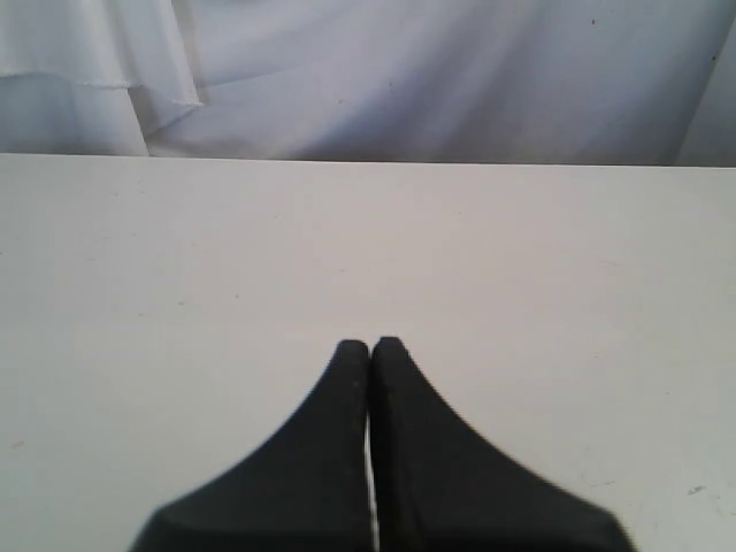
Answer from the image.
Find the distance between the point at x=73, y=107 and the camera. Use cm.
78.6
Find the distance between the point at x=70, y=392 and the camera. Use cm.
36.8
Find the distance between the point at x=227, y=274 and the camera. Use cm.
48.2
